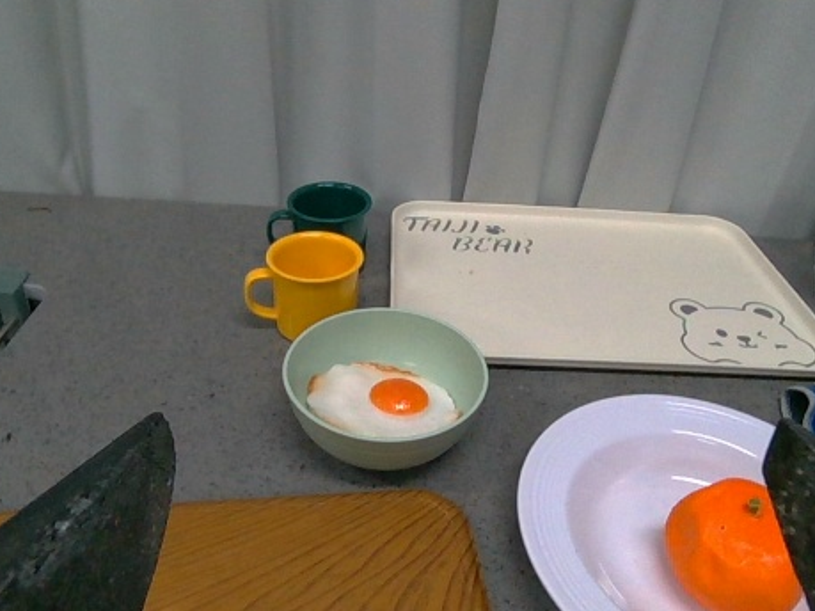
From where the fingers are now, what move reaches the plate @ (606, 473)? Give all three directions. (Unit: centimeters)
12.2 centimetres to the right / 24.7 centimetres down / 25.8 centimetres forward.
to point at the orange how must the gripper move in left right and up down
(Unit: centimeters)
15.7 centimetres to the right / 21.9 centimetres down.
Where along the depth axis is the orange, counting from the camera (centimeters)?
35.6 centimetres.
